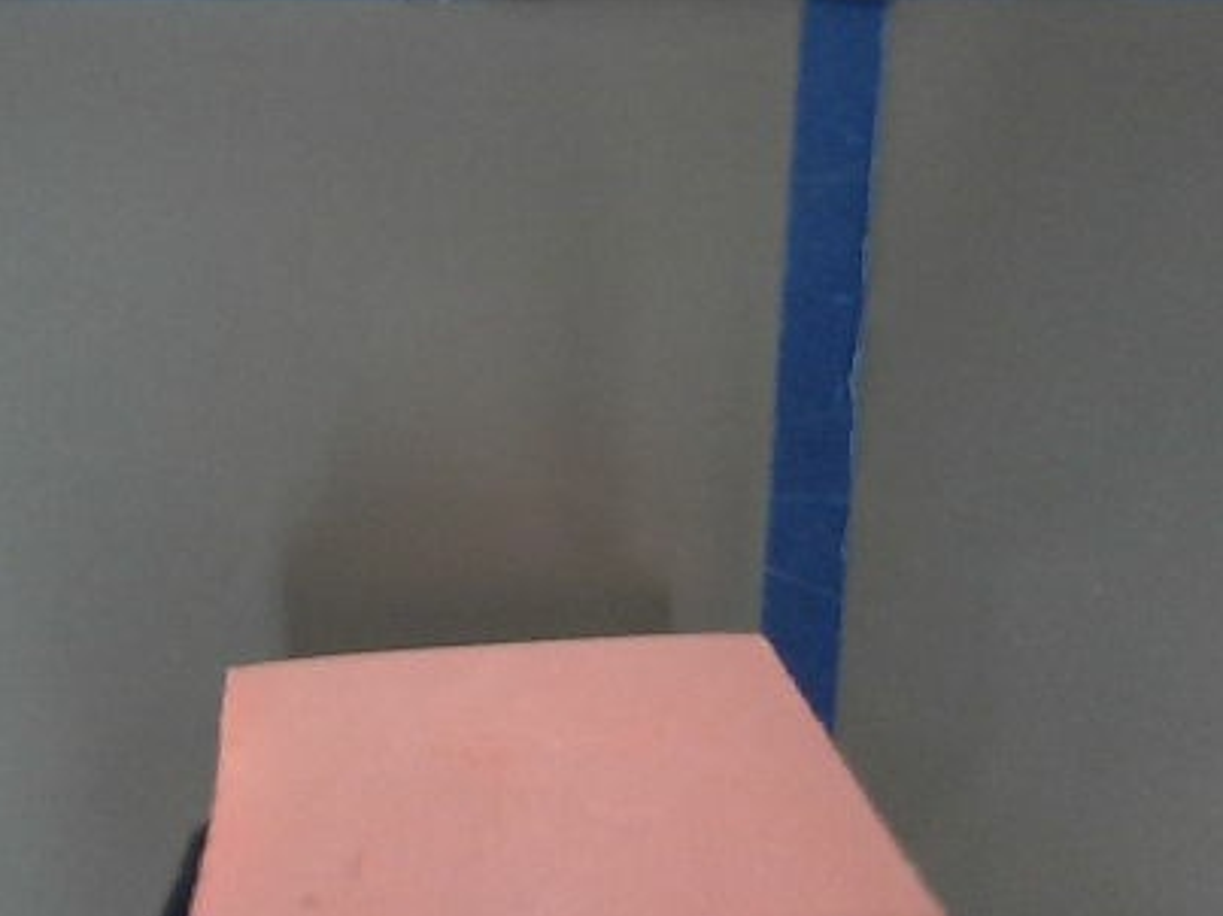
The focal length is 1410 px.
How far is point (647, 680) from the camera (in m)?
0.150
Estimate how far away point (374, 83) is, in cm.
16.2
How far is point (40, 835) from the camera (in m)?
0.179
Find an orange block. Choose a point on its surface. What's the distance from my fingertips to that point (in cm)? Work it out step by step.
Where the fingertips would meet: pixel (521, 894), depth ≈ 16.0 cm
Orange block: pixel (569, 875), depth ≈ 11.9 cm
Forward = object depth − fingertip depth = 11.9 − 16.0 = -4.1 cm
Right of the fingertips ≈ 0.1 cm
Down from the fingertips ≈ -1.7 cm
Total distance = √(forward² + right² + down²) = √((-4.1)² + 0.1² + (-1.7)²) = 4.4 cm
